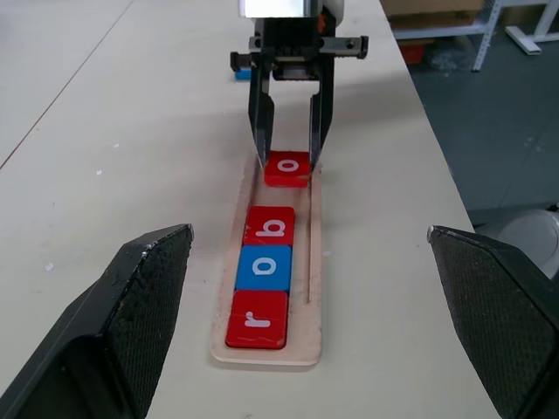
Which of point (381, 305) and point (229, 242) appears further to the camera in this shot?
point (229, 242)

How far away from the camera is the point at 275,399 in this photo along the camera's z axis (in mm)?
161

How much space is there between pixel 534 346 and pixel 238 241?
17.3 cm

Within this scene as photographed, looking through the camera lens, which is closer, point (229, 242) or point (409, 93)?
point (229, 242)

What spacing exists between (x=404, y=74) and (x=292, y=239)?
235mm

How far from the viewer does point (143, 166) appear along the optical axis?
10.77 inches

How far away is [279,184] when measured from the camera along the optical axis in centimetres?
22.9

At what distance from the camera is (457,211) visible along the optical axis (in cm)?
22.6

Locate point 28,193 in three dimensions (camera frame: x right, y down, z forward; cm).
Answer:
(-19.2, -1.5, 26.2)

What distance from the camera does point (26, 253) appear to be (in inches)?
8.81

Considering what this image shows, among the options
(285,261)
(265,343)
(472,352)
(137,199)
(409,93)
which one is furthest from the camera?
(409,93)

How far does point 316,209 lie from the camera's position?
0.232 m

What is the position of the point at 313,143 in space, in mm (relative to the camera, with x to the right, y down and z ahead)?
(23, -45, 226)

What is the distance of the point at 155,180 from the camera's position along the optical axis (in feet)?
0.860

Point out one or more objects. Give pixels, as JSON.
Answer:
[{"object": "small blue tile", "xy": [243, 75]}]

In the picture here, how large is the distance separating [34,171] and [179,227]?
256 millimetres

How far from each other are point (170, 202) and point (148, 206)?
0.053ft

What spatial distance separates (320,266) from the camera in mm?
203
